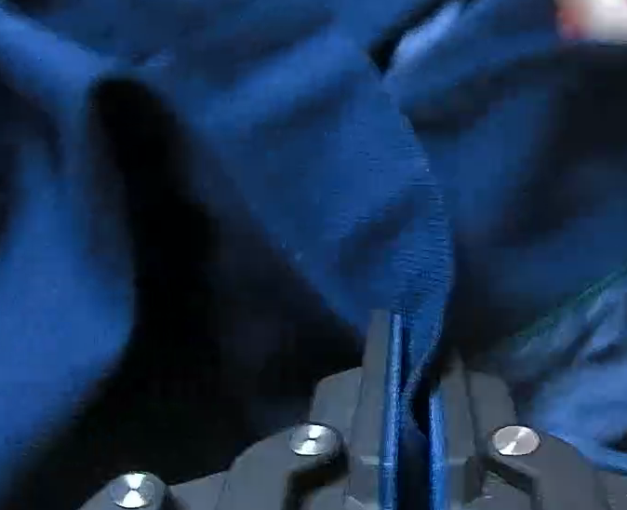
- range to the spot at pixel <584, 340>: 128 millimetres
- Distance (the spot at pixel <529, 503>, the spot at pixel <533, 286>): 70 millimetres
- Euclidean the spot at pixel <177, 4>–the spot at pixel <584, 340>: 130 millimetres
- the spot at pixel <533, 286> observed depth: 130 millimetres
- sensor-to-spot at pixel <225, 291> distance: 124 millimetres
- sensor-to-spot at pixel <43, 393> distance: 108 millimetres
